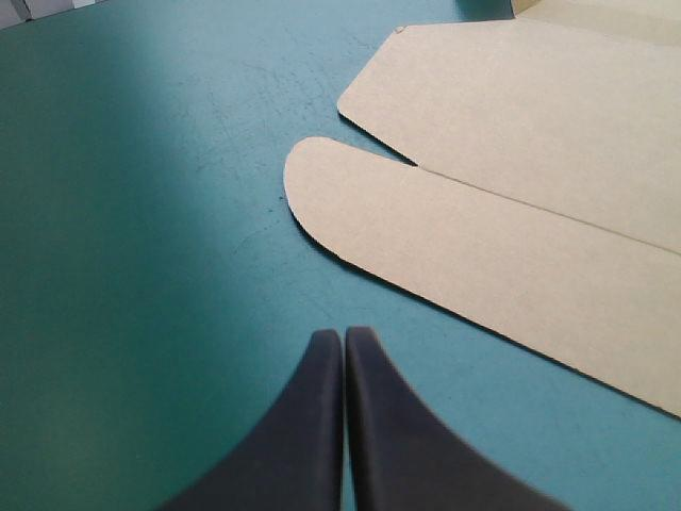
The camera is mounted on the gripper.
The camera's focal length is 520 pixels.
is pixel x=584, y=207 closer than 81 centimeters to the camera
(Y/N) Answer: Y
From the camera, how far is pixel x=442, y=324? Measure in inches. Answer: About 11.7 inches from the camera.
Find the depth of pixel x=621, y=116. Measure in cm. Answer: Maybe 40.1 centimeters.
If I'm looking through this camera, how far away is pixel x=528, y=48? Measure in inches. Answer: Maybe 18.8 inches.
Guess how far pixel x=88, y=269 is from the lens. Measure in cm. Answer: It's about 35.5 centimeters away.
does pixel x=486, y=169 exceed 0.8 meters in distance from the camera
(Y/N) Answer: N
